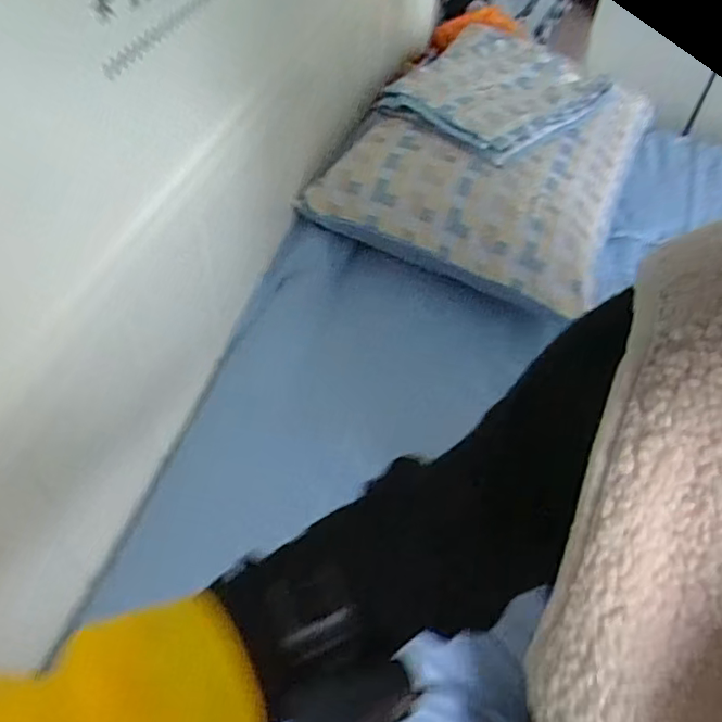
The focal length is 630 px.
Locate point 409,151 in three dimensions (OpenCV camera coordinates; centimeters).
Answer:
(7.0, -30.2, 90.8)

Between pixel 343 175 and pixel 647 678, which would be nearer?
pixel 647 678

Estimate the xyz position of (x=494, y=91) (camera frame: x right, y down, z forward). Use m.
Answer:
(0.211, -0.426, 0.998)

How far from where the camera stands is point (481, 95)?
0.989 meters

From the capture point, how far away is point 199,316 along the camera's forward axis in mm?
728

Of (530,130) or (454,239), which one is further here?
(530,130)

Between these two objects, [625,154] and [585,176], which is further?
[625,154]

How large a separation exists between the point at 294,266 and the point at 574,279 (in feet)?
1.234

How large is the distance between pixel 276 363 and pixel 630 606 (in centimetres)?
69.4

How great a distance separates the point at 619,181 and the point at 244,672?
38.77 inches

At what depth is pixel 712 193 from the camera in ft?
3.666

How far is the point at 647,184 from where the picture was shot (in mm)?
1100

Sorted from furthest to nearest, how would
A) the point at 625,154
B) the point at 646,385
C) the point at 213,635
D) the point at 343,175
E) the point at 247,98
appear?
the point at 625,154 → the point at 343,175 → the point at 247,98 → the point at 213,635 → the point at 646,385

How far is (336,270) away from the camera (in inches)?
35.65

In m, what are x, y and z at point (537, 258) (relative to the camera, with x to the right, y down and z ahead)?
(0.229, -0.132, 0.815)

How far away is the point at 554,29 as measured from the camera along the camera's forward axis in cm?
151.6

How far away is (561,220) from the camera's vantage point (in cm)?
86.3

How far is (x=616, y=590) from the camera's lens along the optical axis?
206mm

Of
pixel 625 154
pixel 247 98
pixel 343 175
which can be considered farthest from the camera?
pixel 625 154

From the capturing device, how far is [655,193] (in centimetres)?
109.7

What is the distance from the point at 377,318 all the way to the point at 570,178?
0.355 meters

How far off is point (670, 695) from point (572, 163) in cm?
86.9

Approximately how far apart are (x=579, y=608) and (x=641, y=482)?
0.050 m
